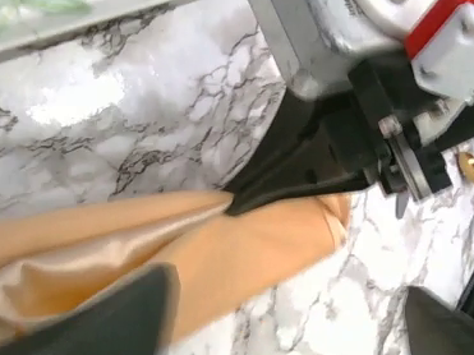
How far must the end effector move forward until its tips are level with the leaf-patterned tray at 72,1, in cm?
15.9
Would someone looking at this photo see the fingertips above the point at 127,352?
yes
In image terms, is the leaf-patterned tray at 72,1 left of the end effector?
yes
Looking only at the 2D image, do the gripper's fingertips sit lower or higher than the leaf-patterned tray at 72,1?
lower
